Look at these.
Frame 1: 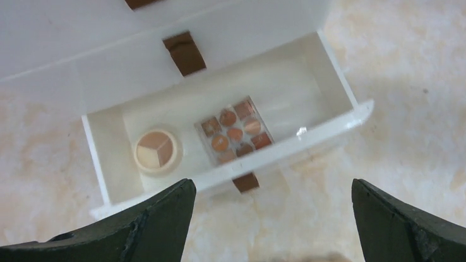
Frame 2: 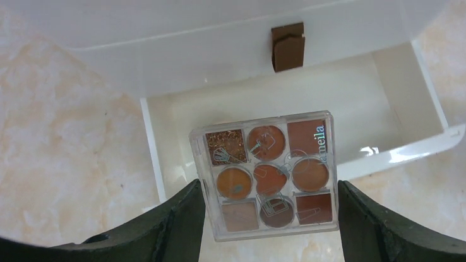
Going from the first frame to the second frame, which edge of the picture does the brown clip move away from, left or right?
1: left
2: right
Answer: 1
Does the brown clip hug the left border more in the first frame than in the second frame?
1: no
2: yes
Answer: 2
